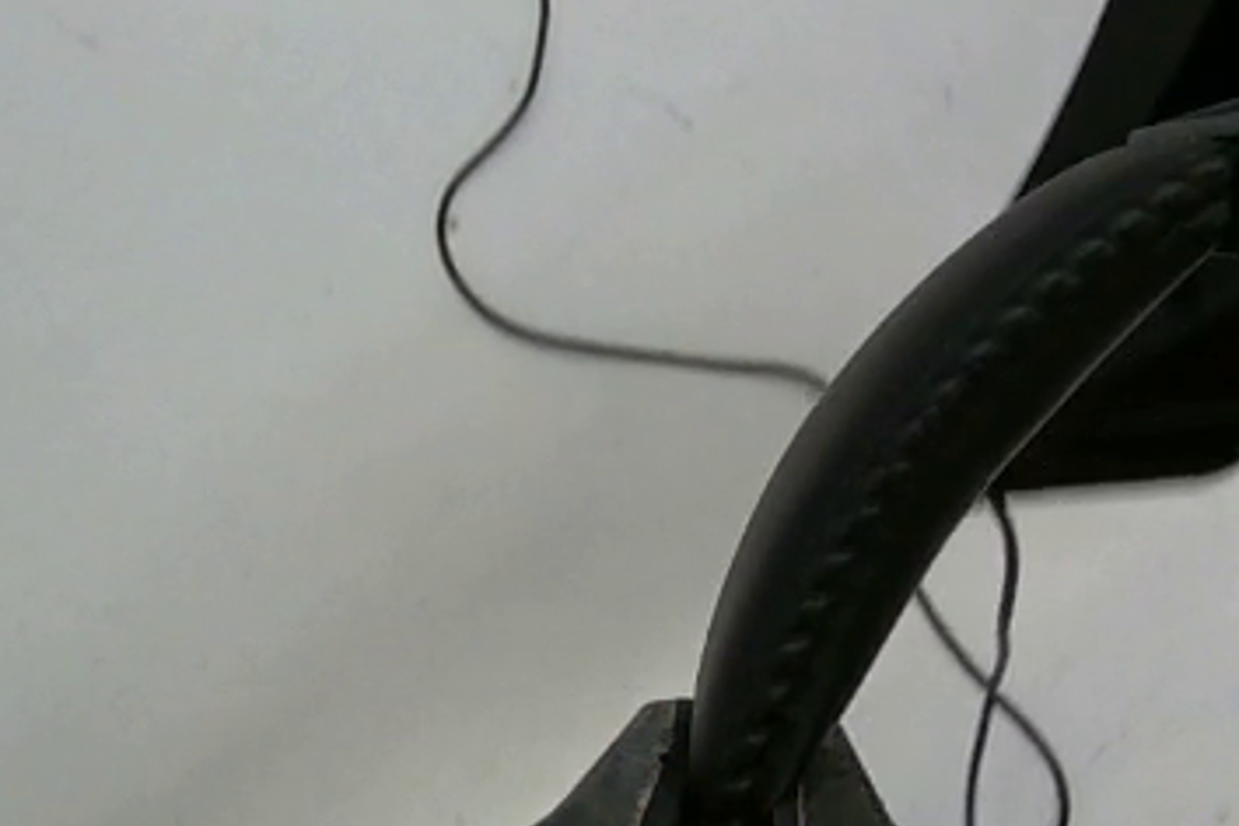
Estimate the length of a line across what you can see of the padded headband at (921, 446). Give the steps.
Actual size ≈ 6.0 cm
Endpoints: (694, 740), (1148, 153)
Size in the image = √((1148 - 694)² + (740 - 153)²) = 742 px
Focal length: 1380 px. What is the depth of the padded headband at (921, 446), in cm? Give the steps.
Depth = focal length · actual size / size in the image = 1380 · 6.0 / 742 = 11.2 cm
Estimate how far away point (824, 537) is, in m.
0.110
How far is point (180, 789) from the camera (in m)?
0.447
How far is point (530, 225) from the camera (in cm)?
55.4
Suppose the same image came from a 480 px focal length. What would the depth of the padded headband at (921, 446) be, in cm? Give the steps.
Depth = focal length · actual size / size in the image = 480 · 6.0 / 742 = 3.9 cm
